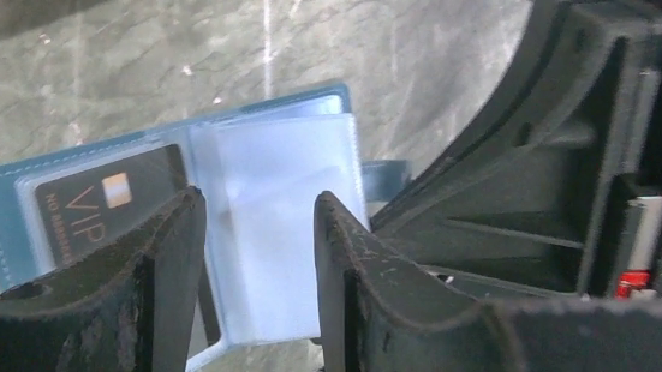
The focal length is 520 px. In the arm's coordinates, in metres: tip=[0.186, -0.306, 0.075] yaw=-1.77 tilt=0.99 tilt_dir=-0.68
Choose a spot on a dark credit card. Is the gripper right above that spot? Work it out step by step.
Dark credit card: pixel (99, 201)
Where the gripper would land: (173, 174)
Error right in the picture ≈ -0.027 m
Error up in the picture ≈ -0.008 m
Picture right, in the arm's axes = (cos(yaw), sin(yaw)) = (cos(-1.77), sin(-1.77)) = (-0.198, -0.980)
Picture up, in the arm's axes = (-sin(yaw), cos(yaw)) = (0.980, -0.198)
Move = error right × picture right + error up × picture up = -0.027 × (-0.198, -0.980) + (-0.008) × (0.980, -0.198) = (-0.002, 0.028) m
Goal = tip + move = (0.186, -0.306) + (-0.002, 0.028) = (0.184, -0.278) m
Length of the move = √((-0.002)² + 0.028²) = 0.028 m
Lined up (within 0.02 m)? 0.028 ≥ 0.02, so no
